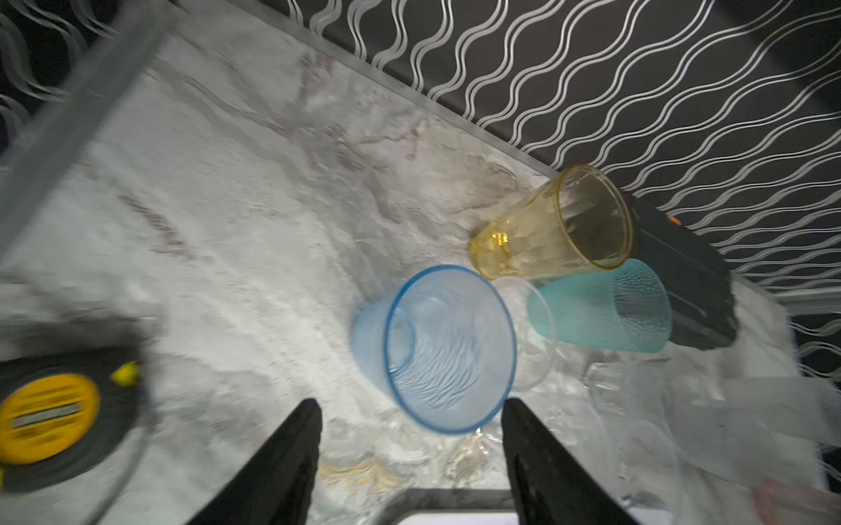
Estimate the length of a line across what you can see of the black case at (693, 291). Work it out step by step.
Actual span ≈ 19.5 cm
Edges: (654, 207), (719, 347)
Span in the image = √((719 - 654)² + (347 - 207)²) = 154 px
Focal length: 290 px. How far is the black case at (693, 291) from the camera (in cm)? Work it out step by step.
Distance = focal length × actual span / span in the image = 290 × 19.5 / 154 = 36.7 cm
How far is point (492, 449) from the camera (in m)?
0.299
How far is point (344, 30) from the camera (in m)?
0.355
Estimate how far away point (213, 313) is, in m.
0.237
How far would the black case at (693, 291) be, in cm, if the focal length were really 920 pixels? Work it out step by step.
Distance = focal length × actual span / span in the image = 920 × 19.5 / 154 = 116.5 cm
